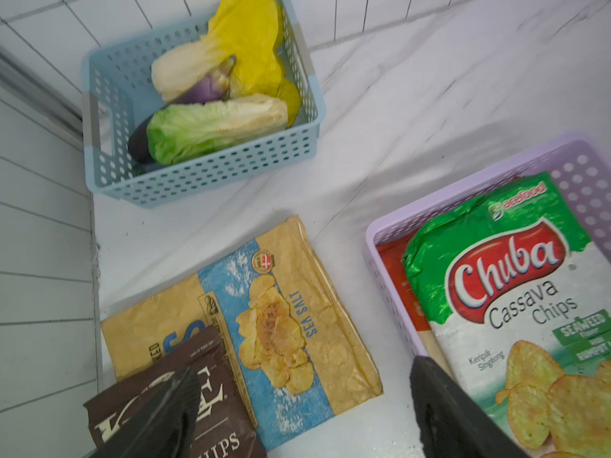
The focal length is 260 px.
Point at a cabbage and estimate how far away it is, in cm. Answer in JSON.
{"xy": [189, 131], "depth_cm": 31.2}
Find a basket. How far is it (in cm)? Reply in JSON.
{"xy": [115, 69], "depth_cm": 39.0}
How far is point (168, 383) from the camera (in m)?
0.08
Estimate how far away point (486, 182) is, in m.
0.27
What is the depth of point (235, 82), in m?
0.34
